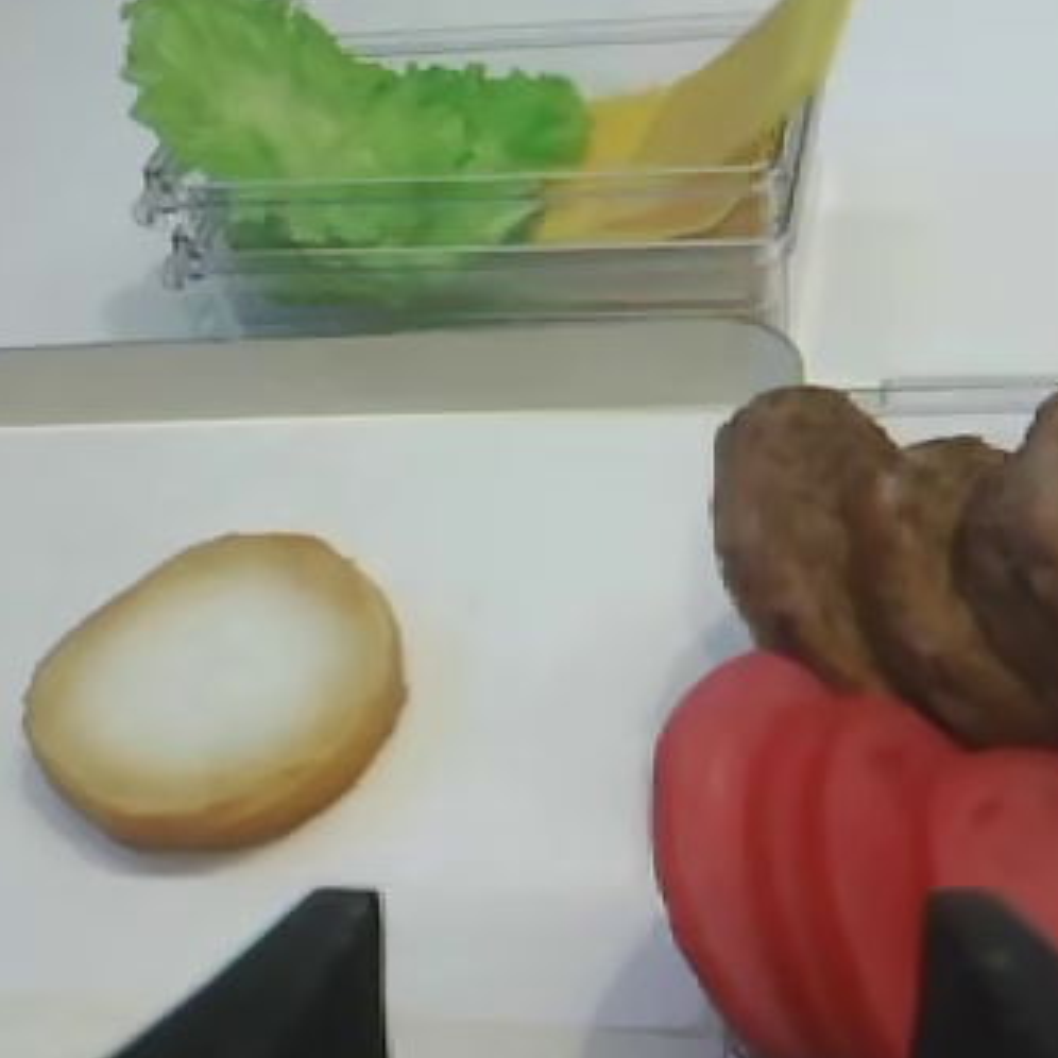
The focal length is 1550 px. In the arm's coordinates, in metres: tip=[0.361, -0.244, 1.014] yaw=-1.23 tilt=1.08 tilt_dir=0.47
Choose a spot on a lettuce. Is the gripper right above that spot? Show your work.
Lettuce: at (253, 97)
Where the gripper would land: below the picture
Gap right in the picture ≈ -0.158 m
Gap up in the picture ≈ 0.398 m
Picture right, in the arm's axes = (cos(yaw), sin(yaw)) = (cos(-1.23), sin(-1.23)) = (0.334, -0.942)
Picture up, in the arm's axes = (-sin(yaw), cos(yaw)) = (0.942, 0.334)
Move = gap right · picture right + gap up · picture up = -0.158 · (0.334, -0.942) + 0.398 · (0.942, 0.334) = (0.322, 0.282) m
New position = tip + move = (0.361, -0.244) + (0.322, 0.282) = (0.683, 0.038) m
Distance to move = √(0.322² + 0.282²) = 0.428 m
Lined up (within 0.02 m)? 0.428 ≥ 0.02, so no
